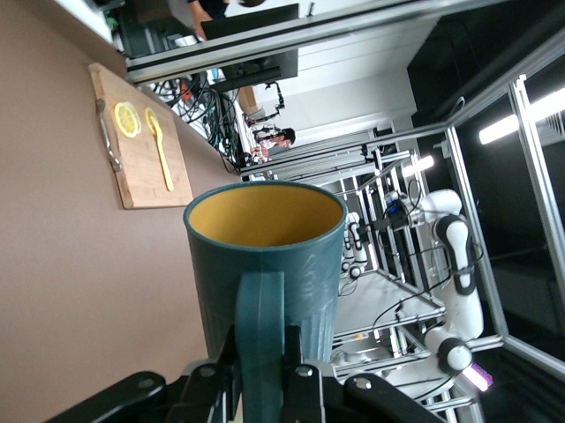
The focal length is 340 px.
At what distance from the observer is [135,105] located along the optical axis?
643 mm

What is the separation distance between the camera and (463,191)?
1.65 meters

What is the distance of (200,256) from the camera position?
0.14 meters

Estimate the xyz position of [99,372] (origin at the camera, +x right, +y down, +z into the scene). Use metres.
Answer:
(-0.224, 0.189, 0.407)

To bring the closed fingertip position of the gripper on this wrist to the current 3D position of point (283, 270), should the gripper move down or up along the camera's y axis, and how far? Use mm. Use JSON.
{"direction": "up", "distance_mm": 41}

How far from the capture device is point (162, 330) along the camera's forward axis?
1.942 feet

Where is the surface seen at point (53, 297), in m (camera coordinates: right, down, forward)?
(-0.248, 0.088, 0.362)

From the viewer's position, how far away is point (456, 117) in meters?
1.59

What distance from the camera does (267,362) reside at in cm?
12.2

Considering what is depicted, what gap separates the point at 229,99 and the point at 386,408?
5.230 ft

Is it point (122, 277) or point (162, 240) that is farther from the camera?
point (162, 240)

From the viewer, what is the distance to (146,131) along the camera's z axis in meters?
0.66

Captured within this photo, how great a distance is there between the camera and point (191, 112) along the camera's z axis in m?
1.07

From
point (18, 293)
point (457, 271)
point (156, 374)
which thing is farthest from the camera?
point (457, 271)

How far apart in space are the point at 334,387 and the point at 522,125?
1422 mm

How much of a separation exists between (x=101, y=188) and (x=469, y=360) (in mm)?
1136

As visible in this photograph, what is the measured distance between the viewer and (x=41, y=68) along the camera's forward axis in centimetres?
42.5

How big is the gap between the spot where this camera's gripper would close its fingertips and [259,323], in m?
0.05

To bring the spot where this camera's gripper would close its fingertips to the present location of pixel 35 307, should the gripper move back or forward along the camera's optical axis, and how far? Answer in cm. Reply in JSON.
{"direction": "forward", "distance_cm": 17.3}

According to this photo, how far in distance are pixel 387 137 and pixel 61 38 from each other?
1502 mm

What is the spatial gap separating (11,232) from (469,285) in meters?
1.13

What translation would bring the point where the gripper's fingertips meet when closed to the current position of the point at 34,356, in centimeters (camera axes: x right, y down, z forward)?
(-22.8, 7.2, 15.9)

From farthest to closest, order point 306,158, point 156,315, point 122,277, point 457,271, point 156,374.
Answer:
point 306,158 → point 457,271 → point 156,315 → point 122,277 → point 156,374

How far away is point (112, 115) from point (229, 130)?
104.2 centimetres

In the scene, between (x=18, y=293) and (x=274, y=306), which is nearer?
(x=274, y=306)

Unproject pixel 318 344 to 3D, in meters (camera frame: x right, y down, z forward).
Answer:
(0.015, 0.058, 0.155)
